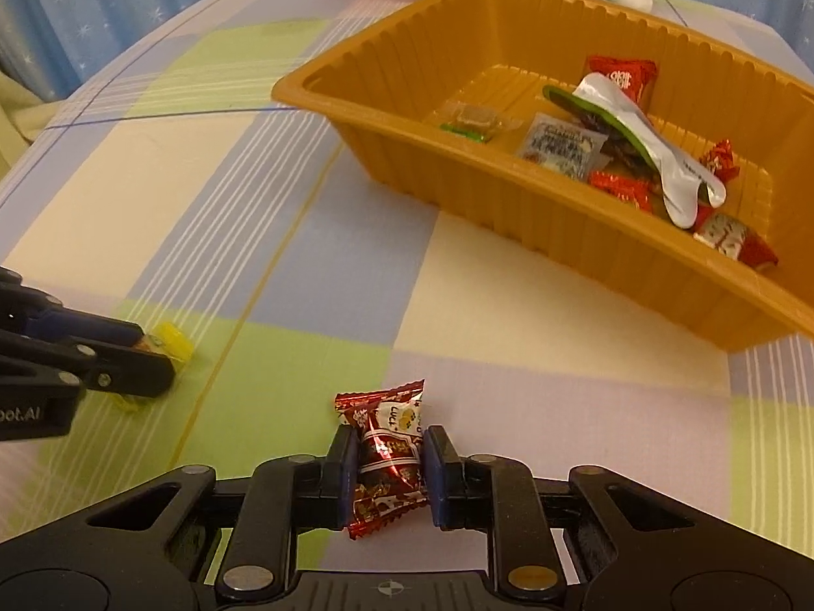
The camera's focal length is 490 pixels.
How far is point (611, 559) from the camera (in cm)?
6.0
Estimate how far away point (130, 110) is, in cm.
36.3
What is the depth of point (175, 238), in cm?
25.4
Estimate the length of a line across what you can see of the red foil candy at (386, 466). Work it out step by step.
Physical size ≈ 4.1 cm
Endpoints: (378, 391), (392, 520)
Size in pixels = √((392 − 378)² + (520 − 391)²) = 130 px
